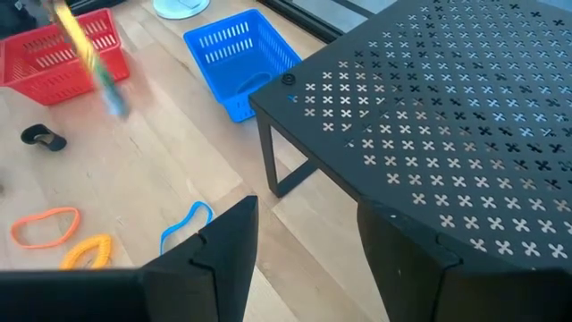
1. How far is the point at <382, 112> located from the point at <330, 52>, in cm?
approximately 6.5 centimeters
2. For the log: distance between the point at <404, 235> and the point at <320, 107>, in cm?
approximately 12.2 centimeters
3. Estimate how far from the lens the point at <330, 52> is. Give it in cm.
approximately 21.2 centimeters
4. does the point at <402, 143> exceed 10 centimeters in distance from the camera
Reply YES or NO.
YES
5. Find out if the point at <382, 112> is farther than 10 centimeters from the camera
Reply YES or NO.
YES
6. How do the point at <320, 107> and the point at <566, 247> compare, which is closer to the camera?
the point at <566, 247>
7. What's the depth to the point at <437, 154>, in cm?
approximately 16.1 centimeters
